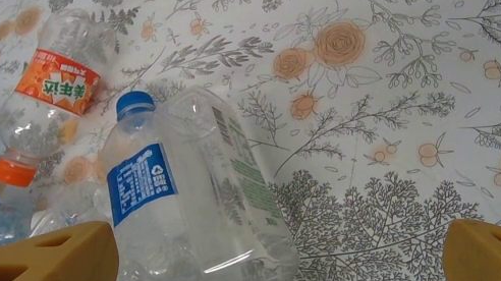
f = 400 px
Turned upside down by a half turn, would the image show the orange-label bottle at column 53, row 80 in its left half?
no

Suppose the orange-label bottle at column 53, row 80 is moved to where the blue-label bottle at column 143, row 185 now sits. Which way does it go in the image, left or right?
right

